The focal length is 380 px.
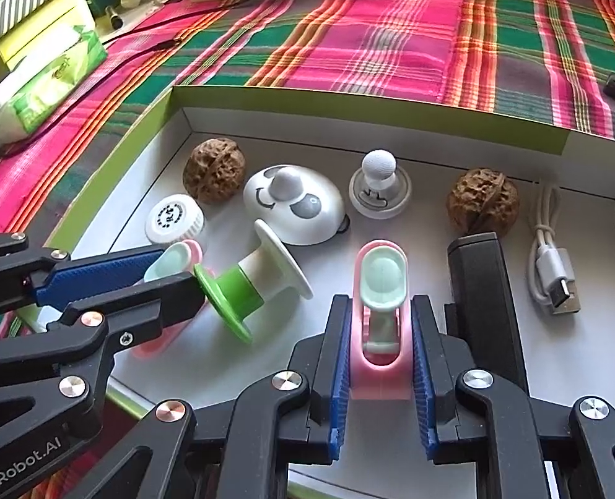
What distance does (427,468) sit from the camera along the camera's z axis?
0.105 m

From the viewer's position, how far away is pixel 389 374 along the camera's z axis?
0.102m

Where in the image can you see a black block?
(482,292)

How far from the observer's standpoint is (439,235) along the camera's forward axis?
0.146m

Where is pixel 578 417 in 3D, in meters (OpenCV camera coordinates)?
(0.052, 0.036, 0.057)

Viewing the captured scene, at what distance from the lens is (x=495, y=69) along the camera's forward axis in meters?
0.201

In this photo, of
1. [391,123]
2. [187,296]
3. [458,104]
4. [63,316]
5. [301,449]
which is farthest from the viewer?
[458,104]

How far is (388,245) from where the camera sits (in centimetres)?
12.0

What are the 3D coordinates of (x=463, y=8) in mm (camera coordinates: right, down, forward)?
(127, -208, 259)

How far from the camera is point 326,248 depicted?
155 millimetres

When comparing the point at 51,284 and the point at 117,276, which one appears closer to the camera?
the point at 51,284

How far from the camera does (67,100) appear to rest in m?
0.303

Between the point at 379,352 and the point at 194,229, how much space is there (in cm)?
9.2

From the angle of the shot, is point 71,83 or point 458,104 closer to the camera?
point 458,104

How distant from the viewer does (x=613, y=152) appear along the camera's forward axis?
11.5 cm

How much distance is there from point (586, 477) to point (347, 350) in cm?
6.6

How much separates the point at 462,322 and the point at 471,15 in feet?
0.904

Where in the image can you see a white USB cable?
[550, 267]
